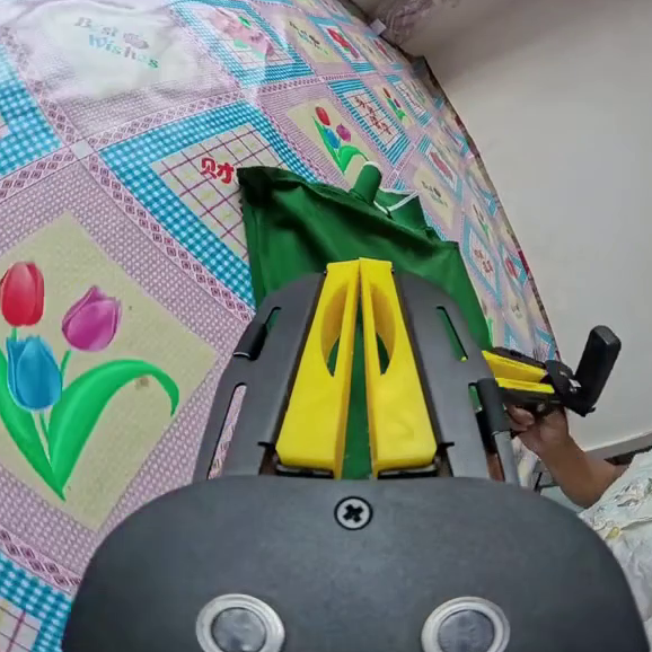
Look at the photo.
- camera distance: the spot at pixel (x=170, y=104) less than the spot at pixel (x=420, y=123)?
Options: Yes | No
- Yes
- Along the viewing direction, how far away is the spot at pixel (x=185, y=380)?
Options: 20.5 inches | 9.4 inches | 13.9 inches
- 9.4 inches
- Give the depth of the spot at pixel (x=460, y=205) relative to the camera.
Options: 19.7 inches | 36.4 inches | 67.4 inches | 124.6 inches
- 36.4 inches
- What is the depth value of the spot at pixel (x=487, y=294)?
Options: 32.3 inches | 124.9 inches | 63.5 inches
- 32.3 inches
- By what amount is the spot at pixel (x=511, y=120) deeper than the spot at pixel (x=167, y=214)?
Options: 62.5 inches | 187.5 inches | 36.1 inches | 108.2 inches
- 36.1 inches
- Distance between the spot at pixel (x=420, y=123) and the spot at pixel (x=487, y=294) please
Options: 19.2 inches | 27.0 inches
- 27.0 inches
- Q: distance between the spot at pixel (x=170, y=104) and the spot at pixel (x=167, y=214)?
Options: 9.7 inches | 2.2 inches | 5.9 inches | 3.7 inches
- 5.9 inches
